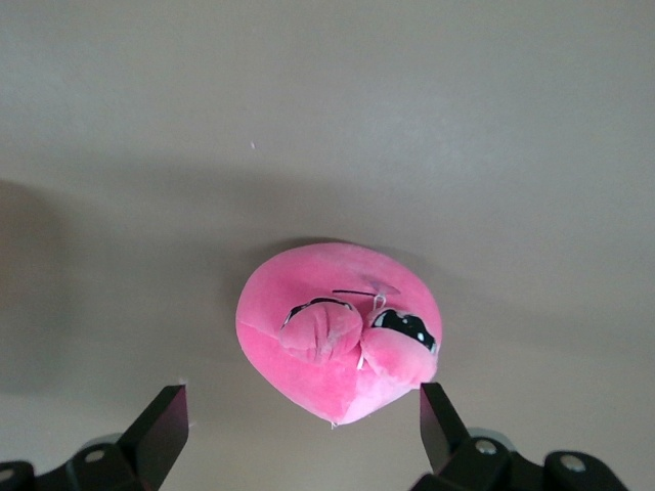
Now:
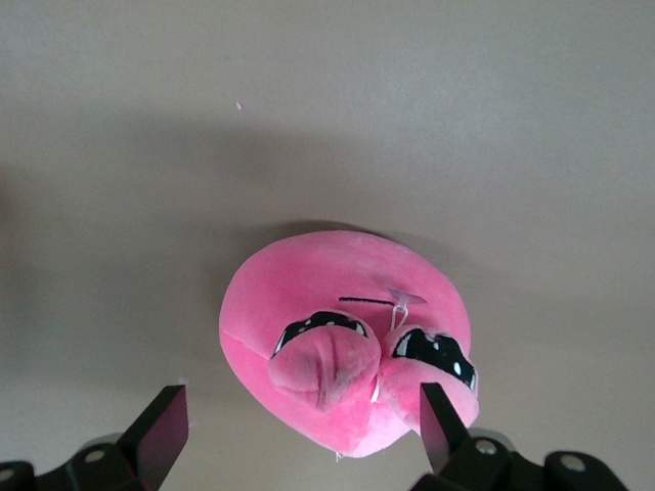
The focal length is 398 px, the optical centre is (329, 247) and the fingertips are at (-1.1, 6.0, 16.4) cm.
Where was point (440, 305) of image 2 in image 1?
[413, 299]
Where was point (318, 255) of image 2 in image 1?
[316, 259]
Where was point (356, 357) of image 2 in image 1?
[343, 321]
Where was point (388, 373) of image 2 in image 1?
[368, 338]
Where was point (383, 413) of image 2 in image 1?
[367, 379]
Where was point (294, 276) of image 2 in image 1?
[297, 275]
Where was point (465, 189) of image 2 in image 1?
[436, 210]
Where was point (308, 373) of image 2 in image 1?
[309, 335]
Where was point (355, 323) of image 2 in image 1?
[344, 303]
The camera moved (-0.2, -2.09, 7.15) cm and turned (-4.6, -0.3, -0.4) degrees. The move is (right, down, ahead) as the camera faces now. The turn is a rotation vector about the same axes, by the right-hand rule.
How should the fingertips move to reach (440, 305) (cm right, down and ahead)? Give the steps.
Same point in image 1: (413, 299)
Lens distortion: small
Without the rotation = (413, 299) rotated by (4.6, 0.3, 0.4) degrees = (414, 267)
Shift in y = 267 - 305 = -38 px
Pixels from centre = 267 - 247 = 20 px
Depth = (focal length * move down - pixels from centre * move ahead) / shift = (398 * (-2.09) - 20 * 7.15) / (-38) = (-831.82 - 143) / (-38) = -974.82 / (-38) = 25.7 cm
Right of the camera = (x - centre x) * depth / focal length = (440 - 329) * 25.7 / 398 = 7.2 cm
Down from the camera = (y - centre y) * depth / focal length = (305 - 247) * 25.7 / 398 = 3.7 cm
From the fingertips = (right, down, depth) - fingertips = (7.2, 3.7, 25.7) - (-1.1, 6.0, 16.4) = (8.3, -2.3, 9.3) cm
Is that point where the fingertips would close? no
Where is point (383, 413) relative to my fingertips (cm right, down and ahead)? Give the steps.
Same point in image 1: (367, 379)
Lens distortion: small
Without the rotation = (367, 379) rotated by (4.6, 0.3, 0.4) degrees = (367, 345)
Shift in y = 345 - 413 = -68 px
Pixels from centre = 345 - 247 = 98 px
Depth = (focal length * move down - pixels from centre * move ahead) / shift = (398 * (-2.09) - 98 * 7.15) / (-68) = (-831.82 - 700.7) / (-68) = -1532.52 / (-68) = 22.5 cm
Right of the camera = (x - centre x) * depth / focal length = (383 - 329) * 22.5 / 398 = 3.1 cm
Down from the camera = (y - centre y) * depth / focal length = (413 - 247) * 22.5 / 398 = 9.4 cm
From the fingertips = (right, down, depth) - fingertips = (3.1, 9.4, 22.5) - (-1.1, 6.0, 16.4) = (4.2, 3.4, 6.1) cm
Is that point where the fingertips would close? no
